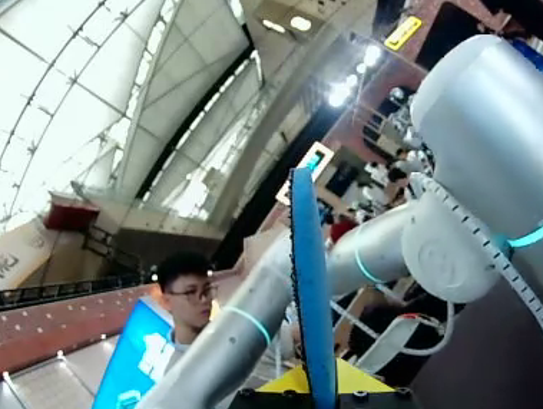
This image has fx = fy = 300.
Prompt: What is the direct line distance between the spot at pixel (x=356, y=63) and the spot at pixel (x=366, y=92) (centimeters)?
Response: 71.5 cm

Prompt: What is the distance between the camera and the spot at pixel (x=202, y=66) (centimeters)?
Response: 568.8 cm

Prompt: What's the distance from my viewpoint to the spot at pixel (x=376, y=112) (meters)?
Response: 6.279 m

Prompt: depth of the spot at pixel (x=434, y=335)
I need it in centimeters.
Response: 126.5 cm

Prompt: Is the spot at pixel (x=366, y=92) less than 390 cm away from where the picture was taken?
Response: no

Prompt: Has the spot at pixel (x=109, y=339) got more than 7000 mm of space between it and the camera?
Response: no

